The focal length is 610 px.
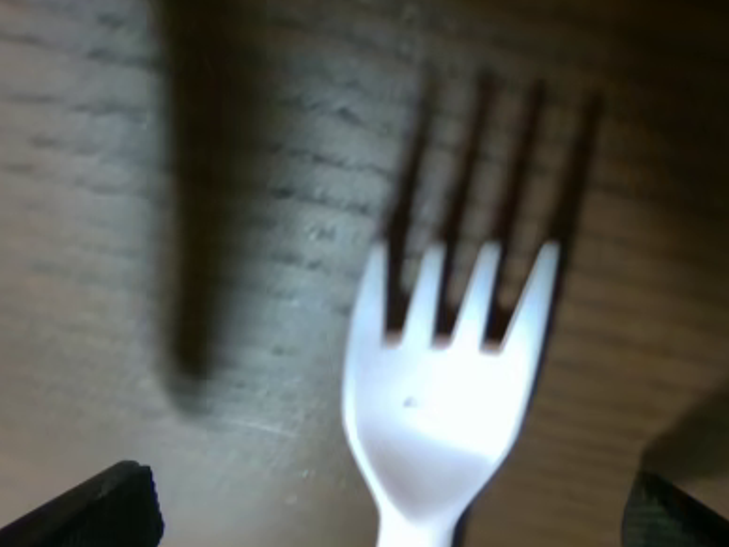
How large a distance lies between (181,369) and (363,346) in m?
0.031

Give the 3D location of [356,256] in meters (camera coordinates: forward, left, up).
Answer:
(0.076, 0.001, 0.002)

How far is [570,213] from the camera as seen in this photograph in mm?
68

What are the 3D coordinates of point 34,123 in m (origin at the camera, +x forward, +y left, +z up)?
(0.070, 0.037, 0.017)

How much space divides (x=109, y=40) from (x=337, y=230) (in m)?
0.031

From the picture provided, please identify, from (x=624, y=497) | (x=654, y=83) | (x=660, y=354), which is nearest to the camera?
(x=654, y=83)

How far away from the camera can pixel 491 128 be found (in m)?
0.063

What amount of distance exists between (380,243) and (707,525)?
54 millimetres

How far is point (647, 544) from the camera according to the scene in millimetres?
81

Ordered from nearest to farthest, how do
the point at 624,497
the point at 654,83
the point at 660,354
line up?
1. the point at 654,83
2. the point at 660,354
3. the point at 624,497

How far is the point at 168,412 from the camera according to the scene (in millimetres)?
103

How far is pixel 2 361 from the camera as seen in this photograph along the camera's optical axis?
10.0 centimetres

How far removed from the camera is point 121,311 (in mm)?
88

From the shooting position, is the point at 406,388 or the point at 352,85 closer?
the point at 352,85

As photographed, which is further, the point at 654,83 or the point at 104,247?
the point at 104,247

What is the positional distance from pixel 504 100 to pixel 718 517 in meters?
0.059

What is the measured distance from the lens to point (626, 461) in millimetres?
95

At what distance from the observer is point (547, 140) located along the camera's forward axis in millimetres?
63

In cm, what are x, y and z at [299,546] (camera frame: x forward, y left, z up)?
(12.9, 1.4, -5.9)

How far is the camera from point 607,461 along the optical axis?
0.096 meters

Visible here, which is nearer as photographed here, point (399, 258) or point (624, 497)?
point (399, 258)

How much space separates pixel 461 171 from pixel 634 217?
0.020 meters

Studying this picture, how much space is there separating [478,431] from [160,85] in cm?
6.3
